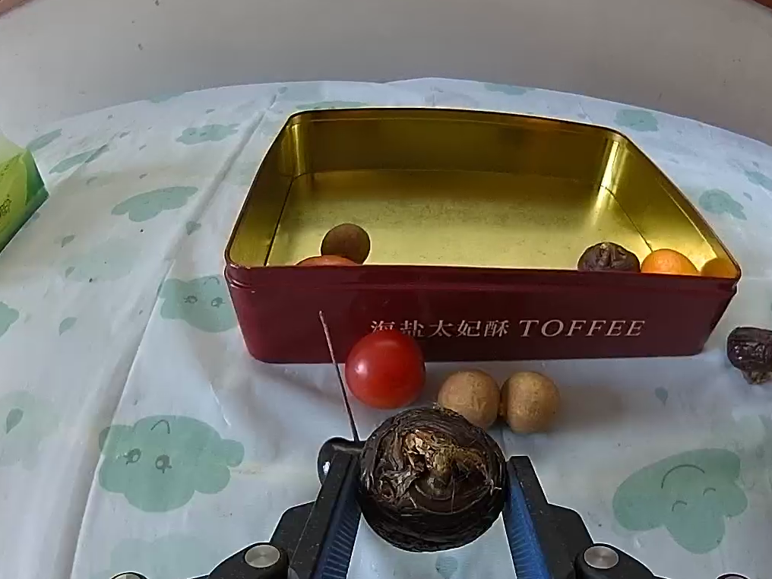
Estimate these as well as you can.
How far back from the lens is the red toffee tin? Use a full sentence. The distance between the lens and the red toffee tin is 0.189 m.
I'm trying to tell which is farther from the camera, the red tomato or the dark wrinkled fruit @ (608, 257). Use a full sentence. Of the red tomato and the dark wrinkled fruit @ (608, 257), the one with the larger depth is the dark wrinkled fruit.
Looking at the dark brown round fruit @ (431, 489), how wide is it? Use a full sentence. Width-wise, the dark brown round fruit @ (431, 489) comes in at 0.035 m.
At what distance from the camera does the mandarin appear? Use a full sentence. The mandarin sits 0.217 m from the camera.
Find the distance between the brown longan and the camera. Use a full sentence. The distance from the camera to the brown longan is 0.226 m.
